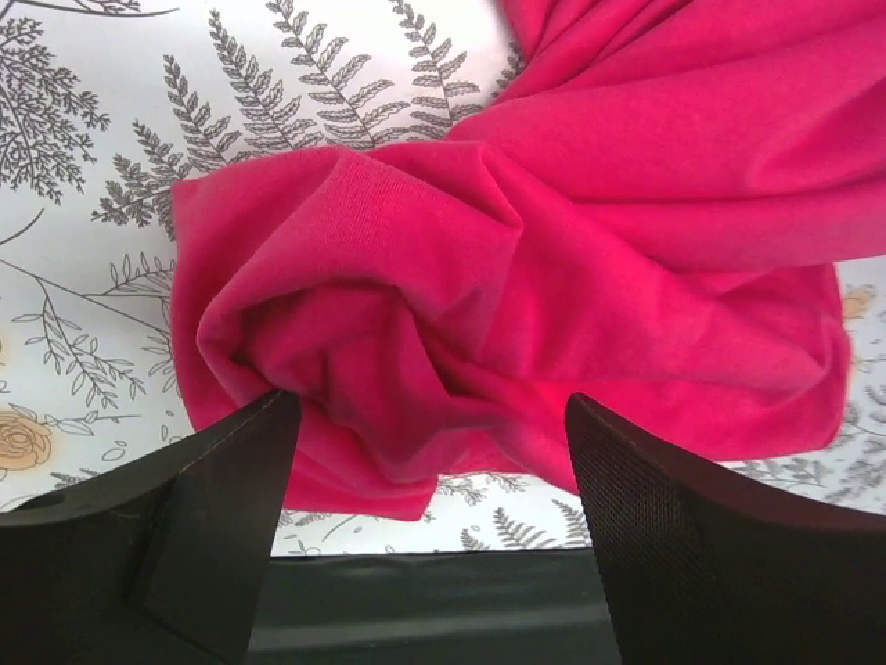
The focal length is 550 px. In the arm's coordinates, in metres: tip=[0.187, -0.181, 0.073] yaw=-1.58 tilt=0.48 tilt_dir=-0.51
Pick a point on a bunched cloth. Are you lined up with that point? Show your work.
Bunched cloth: at (526, 277)
Where the gripper would land: (425, 399)
Gap right in the image ≈ 0.032 m
Gap up in the image ≈ 0.029 m
Image right, in the arm's axes = (cos(yaw), sin(yaw)) = (cos(-1.58), sin(-1.58)) = (-0.009, -1.000)
Image up, in the arm's axes = (-sin(yaw), cos(yaw)) = (1.000, -0.009)
Move = gap right * image right + gap up * image up = 0.032 * (-0.009, -1.000) + 0.029 * (1.000, -0.009) = (0.029, -0.032) m
Goal = tip + move = (0.187, -0.181) + (0.029, -0.032) = (0.216, -0.213) m
Distance to move = sqrt(0.029^2 + (-0.032)^2) = 0.043 m
Lined up (within 0.02 m)? 0.043 >= 0.02, so no
